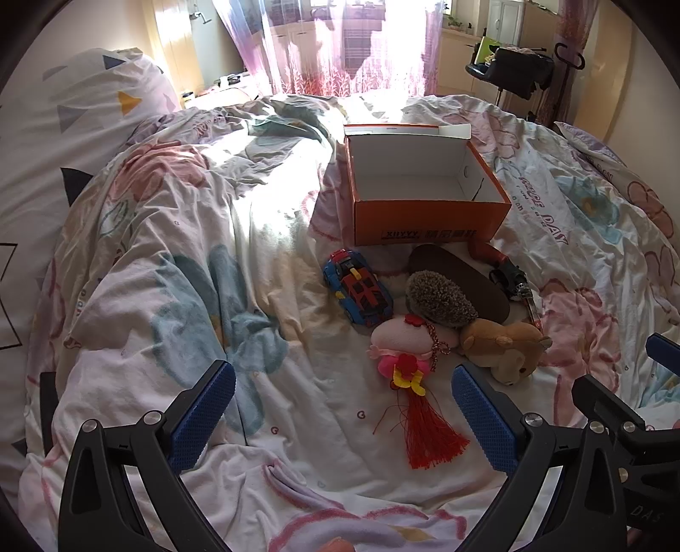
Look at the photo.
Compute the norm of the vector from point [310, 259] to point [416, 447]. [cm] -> 27.7 cm.
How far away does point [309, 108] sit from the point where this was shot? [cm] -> 59.3 cm.
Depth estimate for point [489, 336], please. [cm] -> 24.7 cm.
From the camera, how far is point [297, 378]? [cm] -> 28.3 cm.
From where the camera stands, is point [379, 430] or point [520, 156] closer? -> Point [379, 430].
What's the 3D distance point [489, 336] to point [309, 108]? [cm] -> 68.8 cm.
